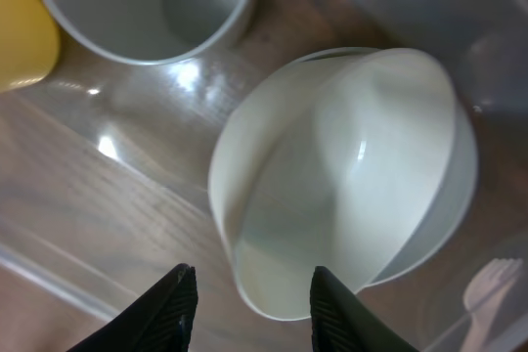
Operator: Suppose the planner flips the frame vertically. Which side, right or left, holds the white bowl seen at column 168, row 40?
Robot: left
Operator: If the robot kept only the right half of the image, would the part of the white bowl seen at column 168, row 40 still be visible?
Robot: no
